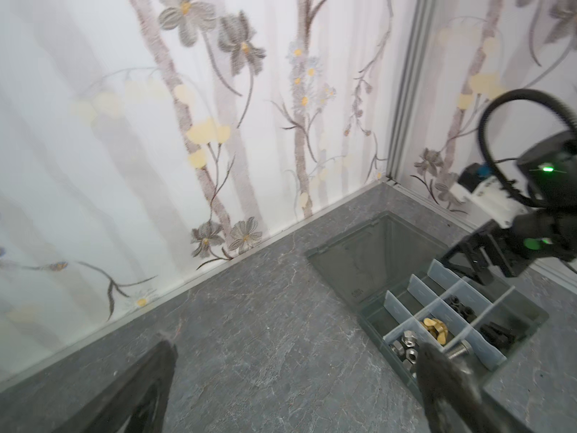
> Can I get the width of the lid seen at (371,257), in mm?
About 179 millimetres, judging by the image.
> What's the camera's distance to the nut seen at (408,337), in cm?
The depth is 45.2 centimetres.
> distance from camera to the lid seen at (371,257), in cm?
61.6 centimetres, roughly.
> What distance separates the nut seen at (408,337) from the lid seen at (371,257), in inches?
Approximately 7.8 inches.
